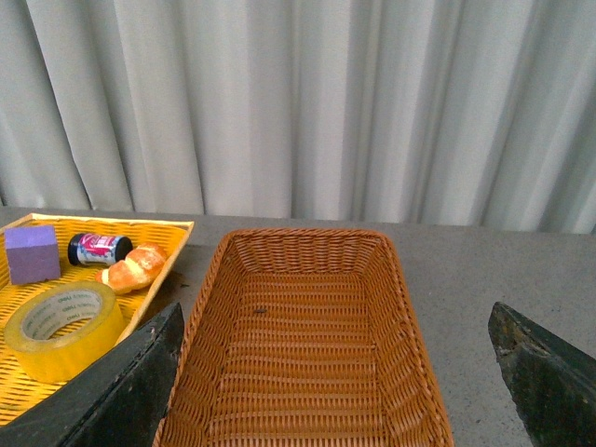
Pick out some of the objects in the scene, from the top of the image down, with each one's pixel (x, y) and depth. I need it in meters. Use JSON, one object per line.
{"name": "white curtain", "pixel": [452, 112], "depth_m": 0.645}
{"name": "purple cube", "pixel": [33, 251], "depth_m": 0.509}
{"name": "yellow tape roll", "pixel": [28, 331], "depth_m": 0.401}
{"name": "brown plastic basket", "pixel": [308, 337], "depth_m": 0.446}
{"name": "yellow tray", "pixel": [19, 392], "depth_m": 0.385}

